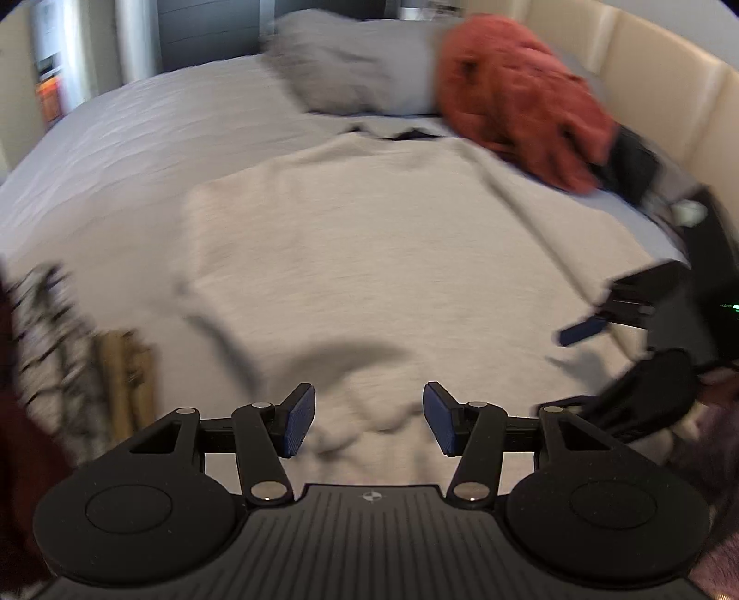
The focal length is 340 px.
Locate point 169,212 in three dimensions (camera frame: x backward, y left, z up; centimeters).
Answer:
(-39.7, 27.4, 13.0)

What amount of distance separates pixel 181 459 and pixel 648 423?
0.218 meters

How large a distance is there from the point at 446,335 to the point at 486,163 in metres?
0.346

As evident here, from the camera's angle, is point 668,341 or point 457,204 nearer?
point 668,341

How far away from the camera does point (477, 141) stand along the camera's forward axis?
1.986ft

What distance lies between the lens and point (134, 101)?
0.766 meters

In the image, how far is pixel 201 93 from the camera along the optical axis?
29.82 inches

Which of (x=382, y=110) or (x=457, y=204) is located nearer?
(x=457, y=204)

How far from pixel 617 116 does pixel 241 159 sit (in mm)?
1223

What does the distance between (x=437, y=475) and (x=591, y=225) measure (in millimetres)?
432

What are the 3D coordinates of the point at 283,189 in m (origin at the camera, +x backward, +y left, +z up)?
(-0.414, 0.114, 0.152)

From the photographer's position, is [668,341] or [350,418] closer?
[668,341]

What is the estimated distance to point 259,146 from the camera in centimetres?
53.1

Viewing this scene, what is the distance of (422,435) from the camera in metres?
0.240

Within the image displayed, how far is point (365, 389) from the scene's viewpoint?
26.4cm

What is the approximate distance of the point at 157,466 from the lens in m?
0.059

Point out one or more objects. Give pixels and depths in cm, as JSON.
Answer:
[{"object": "grey-sheeted bed", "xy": [115, 153], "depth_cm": 52.3}, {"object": "grey pillow", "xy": [333, 69], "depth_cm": 66.6}, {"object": "rust-orange garment", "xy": [517, 101], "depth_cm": 48.7}]

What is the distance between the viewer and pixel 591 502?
4.8cm
